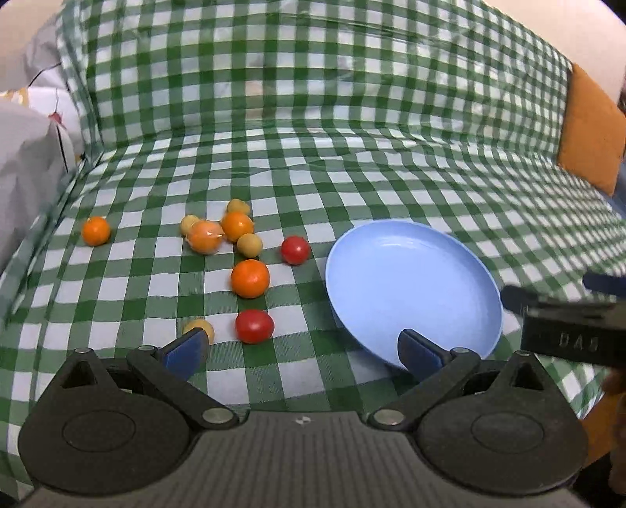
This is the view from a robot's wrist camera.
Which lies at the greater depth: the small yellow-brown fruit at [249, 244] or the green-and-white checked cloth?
green-and-white checked cloth
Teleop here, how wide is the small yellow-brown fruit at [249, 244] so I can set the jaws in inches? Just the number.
1.1
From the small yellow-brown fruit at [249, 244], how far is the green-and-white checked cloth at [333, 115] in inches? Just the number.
16.0
